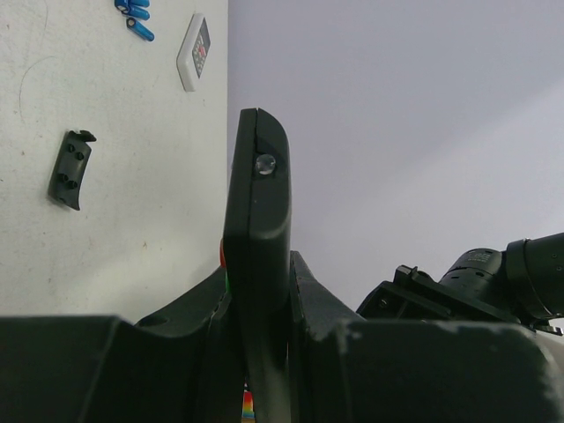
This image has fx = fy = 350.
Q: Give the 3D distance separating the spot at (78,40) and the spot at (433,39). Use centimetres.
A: About 75.5 centimetres.
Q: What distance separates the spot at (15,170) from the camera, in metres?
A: About 0.211 metres.
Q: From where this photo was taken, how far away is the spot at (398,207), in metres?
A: About 0.809 metres.
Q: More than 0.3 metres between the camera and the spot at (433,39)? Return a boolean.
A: True
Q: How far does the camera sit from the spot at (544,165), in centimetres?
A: About 78.0 centimetres.
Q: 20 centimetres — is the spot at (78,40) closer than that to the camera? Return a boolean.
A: False
